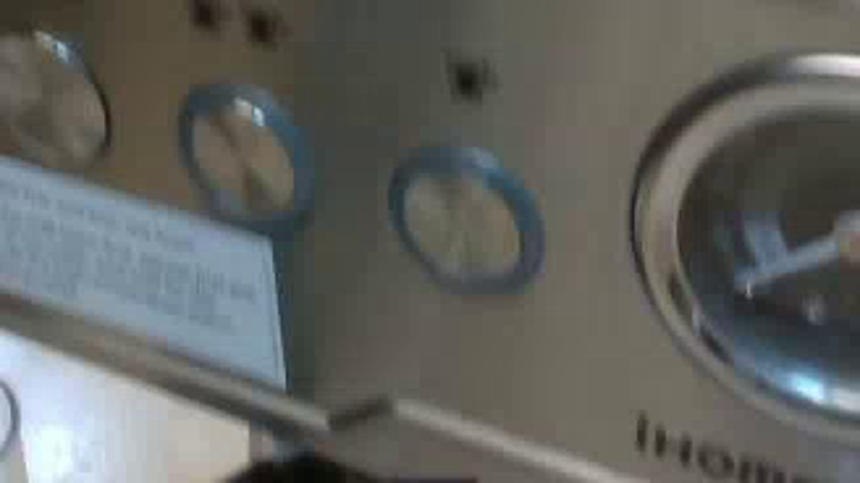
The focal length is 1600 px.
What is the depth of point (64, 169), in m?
0.215
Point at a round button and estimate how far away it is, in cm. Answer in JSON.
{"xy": [40, 90], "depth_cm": 20.9}
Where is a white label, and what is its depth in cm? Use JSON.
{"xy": [158, 274], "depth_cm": 21.8}
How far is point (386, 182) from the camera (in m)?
0.188
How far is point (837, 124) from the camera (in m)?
0.157
